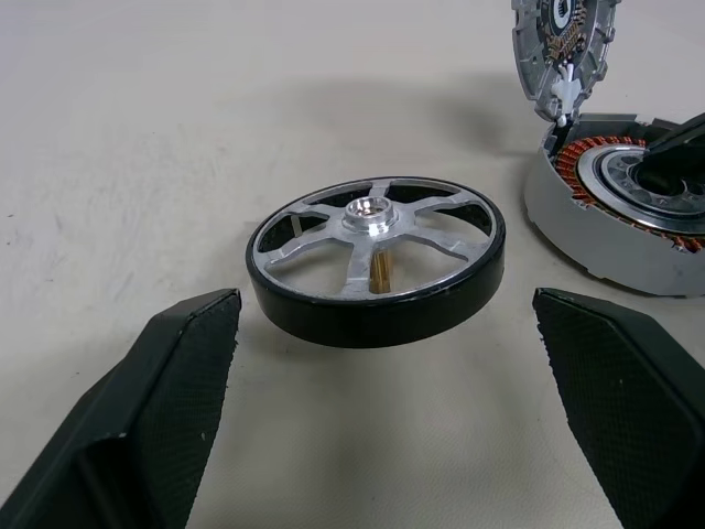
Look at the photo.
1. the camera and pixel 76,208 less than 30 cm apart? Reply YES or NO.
YES
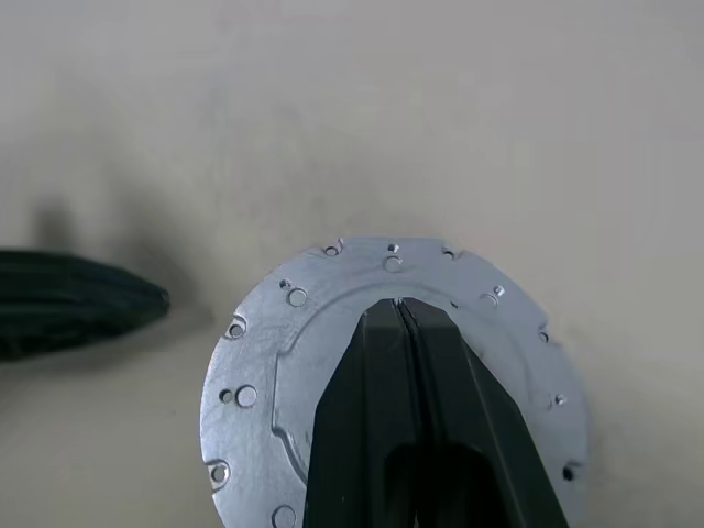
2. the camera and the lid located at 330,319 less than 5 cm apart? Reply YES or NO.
NO
